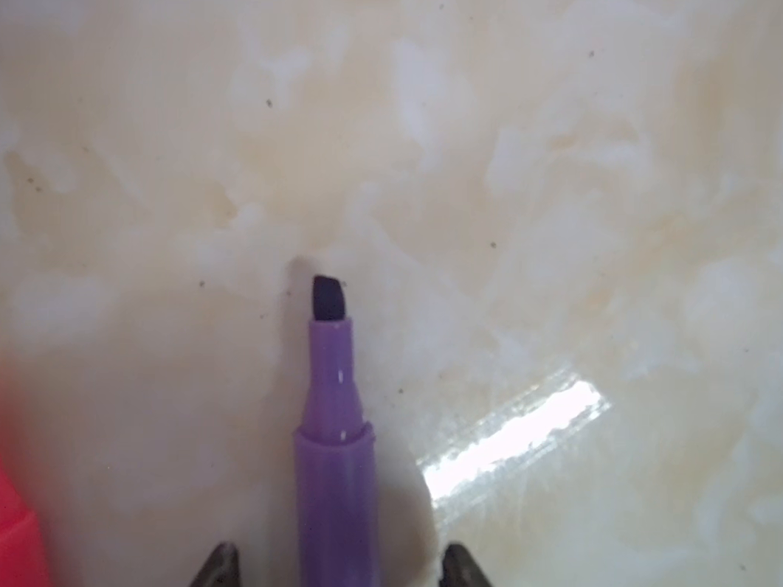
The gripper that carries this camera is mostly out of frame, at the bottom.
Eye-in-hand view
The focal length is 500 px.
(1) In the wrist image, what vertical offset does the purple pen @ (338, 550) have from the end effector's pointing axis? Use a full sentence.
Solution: The end-effector-frame vertical offset from the gripper line to the purple pen @ (338, 550) comes out to 8 millimeters up.
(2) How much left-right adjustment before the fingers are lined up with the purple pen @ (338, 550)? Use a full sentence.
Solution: To be in line with the purple pen @ (338, 550), the fingertips should slide 1 millimeter right.
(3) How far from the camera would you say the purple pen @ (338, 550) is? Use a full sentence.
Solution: The purple pen @ (338, 550) appears at a camera distance of 90 millimeters.
